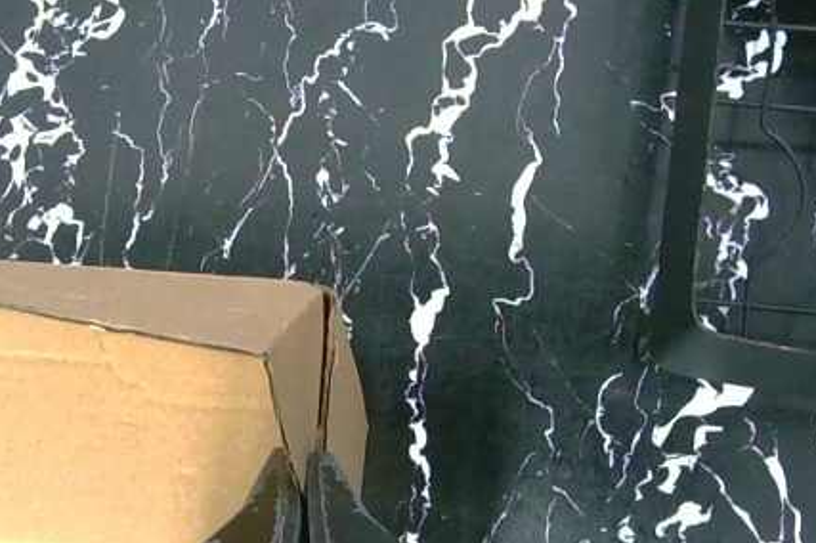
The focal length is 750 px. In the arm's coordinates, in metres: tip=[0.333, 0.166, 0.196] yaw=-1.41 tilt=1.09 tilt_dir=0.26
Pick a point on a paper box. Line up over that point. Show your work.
Paper box: pixel (8, 406)
Spot straight below the gripper: (384, 503)
Gap right in the image ~ -0.068 m
Gap up in the image ~ 0.016 m
Image right, in the arm's axes = (cos(yaw), sin(yaw)) = (cos(-1.41), sin(-1.41)) = (0.160, -0.987)
Image up, in the arm's axes = (-sin(yaw), cos(yaw)) = (0.987, 0.160)
Move = gap right * image right + gap up * image up = -0.068 * (0.160, -0.987) + 0.016 * (0.987, 0.160) = (0.005, 0.070) m
Goal = tip + move = (0.333, 0.166) + (0.005, 0.070) = (0.338, 0.236) m
Length of the move = sqrt(0.005**2 + 0.070**2) = 0.070 m
Lined up already (within 0.02 m)? 0.070 >= 0.02, so no
